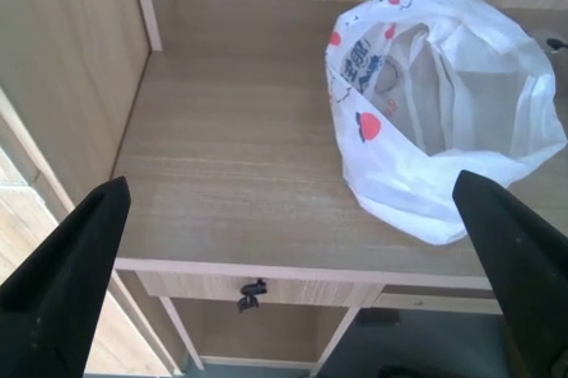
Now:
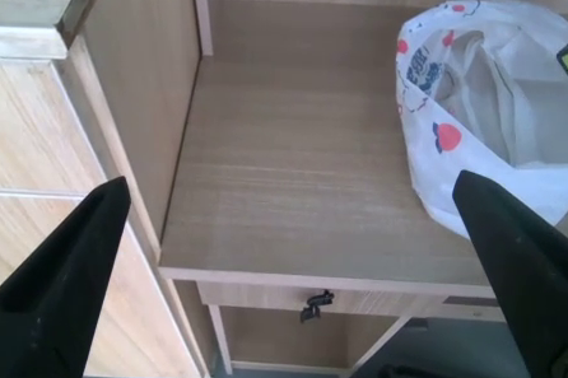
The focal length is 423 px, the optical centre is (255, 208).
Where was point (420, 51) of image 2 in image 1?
[361, 44]
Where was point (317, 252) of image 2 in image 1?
[247, 241]
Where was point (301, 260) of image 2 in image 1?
[230, 248]
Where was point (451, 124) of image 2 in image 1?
[371, 112]
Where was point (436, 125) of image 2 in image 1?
[358, 114]
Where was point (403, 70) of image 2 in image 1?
[334, 62]
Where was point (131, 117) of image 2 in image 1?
[43, 107]
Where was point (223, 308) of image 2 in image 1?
[174, 300]
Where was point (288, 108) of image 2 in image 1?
[232, 102]
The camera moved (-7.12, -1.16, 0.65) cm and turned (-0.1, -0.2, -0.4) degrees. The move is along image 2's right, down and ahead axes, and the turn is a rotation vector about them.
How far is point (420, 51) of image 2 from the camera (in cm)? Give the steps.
Same point in image 1: (361, 44)
Lens distortion: small
Without the rotation = (361, 44) rotated by (0.1, 0.2, 0.4) degrees = (364, 44)
Parallax in x = 364 − 420 = -56 px
Pixels from centre = 364 − 255 = 109 px
Depth = (focal length × move right − pixels from centre × move ahead) ÷ parallax = (423 × (-7.12) − 109 × 0.65) ÷ (-56) = (-3011.76 − 70.85) ÷ (-56) = -3082.61 ÷ (-56) = 55.0 cm
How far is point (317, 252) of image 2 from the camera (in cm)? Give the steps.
Same point in image 1: (247, 241)
Lens distortion: small
Without the rotation = (247, 241) rotated by (0.1, 0.2, 0.4) degrees = (248, 240)
Parallax in x = 248 − 317 = -69 px
Pixels from centre = 248 − 255 = -7 px
Depth = (focal length × move right − pixels from centre × move ahead) ÷ parallax = (423 × (-7.12) − (-7) × 0.65) ÷ (-69) = (-3011.76 − (-4.55)) ÷ (-69) = -3007.21 ÷ (-69) = 43.6 cm
